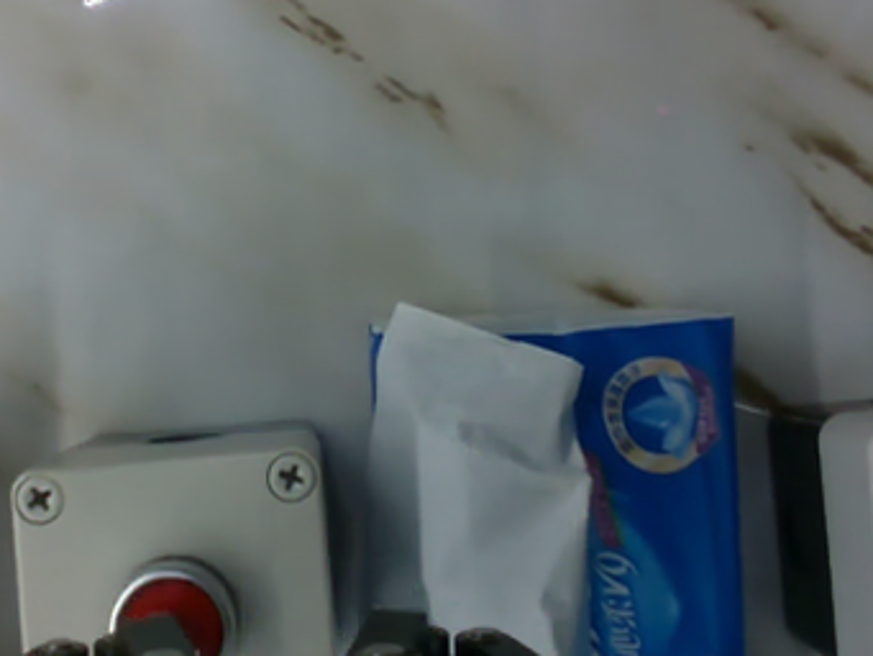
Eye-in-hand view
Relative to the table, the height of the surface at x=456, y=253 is 0 millimetres.
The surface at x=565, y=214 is 0 millimetres above the table.
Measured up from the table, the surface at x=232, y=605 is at 90 millimetres.
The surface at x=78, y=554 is 83 millimetres above the table.
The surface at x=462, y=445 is 62 millimetres above the table.
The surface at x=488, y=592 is 63 millimetres above the table.
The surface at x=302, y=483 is 82 millimetres above the table.
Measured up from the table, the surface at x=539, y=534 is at 65 millimetres.
